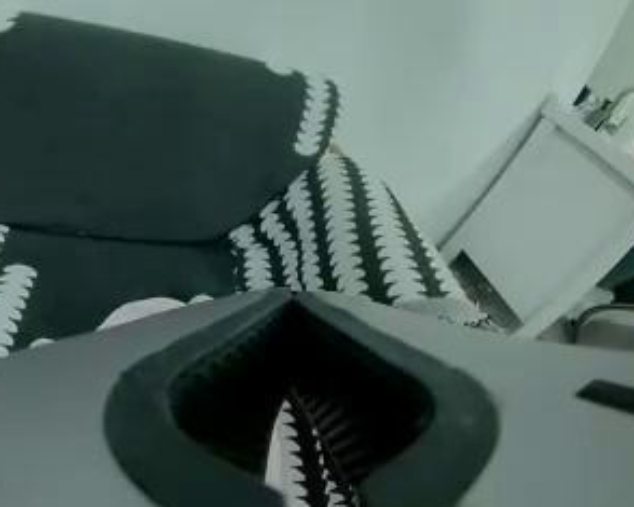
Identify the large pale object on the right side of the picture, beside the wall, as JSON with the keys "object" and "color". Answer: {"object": "piece of furniture with a flat panel", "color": "white"}
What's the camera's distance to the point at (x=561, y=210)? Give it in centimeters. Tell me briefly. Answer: Maybe 91 centimetres.
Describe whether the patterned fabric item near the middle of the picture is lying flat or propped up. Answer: It is propped up at an angle.
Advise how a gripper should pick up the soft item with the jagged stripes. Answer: Pinch the fabric gently at an edge or corner and lift it slowly so it does not slip or get pulled out of shape.
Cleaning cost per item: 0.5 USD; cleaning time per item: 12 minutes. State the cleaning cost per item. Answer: The cleaning cost per item is 0.5 USD.
